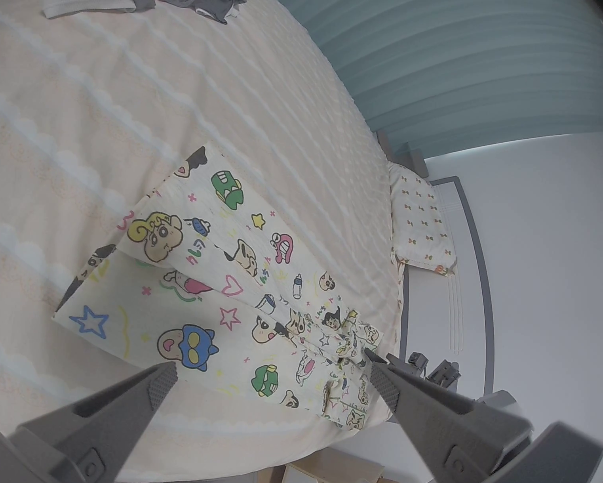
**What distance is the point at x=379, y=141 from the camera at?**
1.433 m

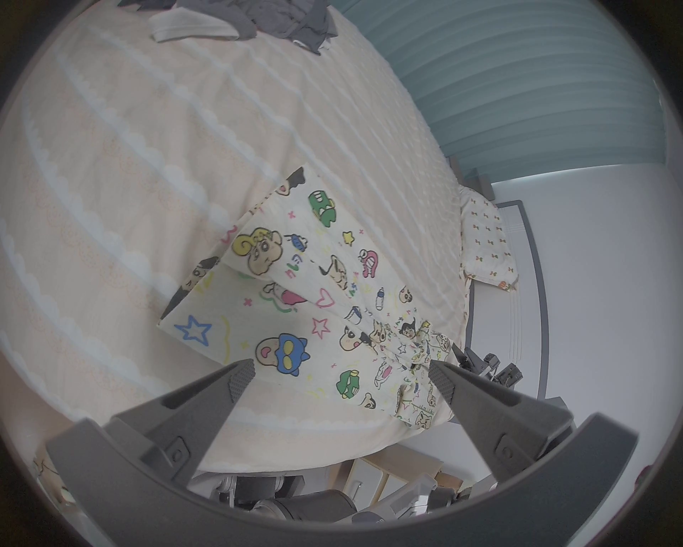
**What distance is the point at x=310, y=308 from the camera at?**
0.196 m

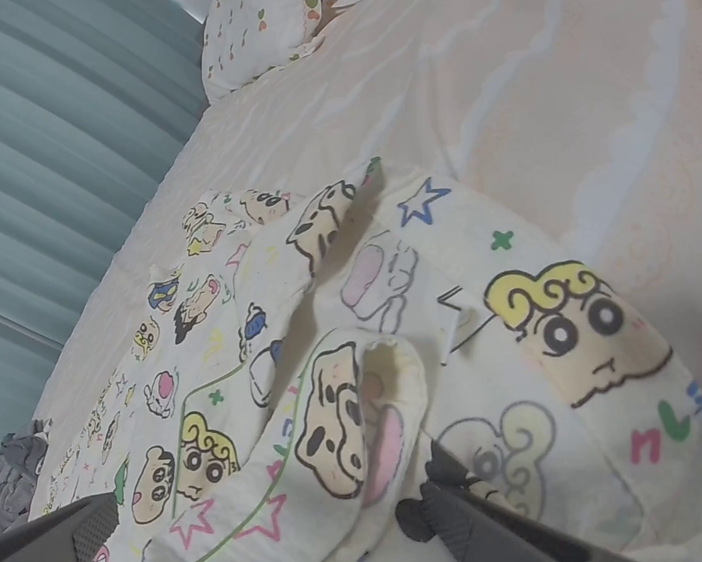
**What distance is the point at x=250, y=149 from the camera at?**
0.396 m

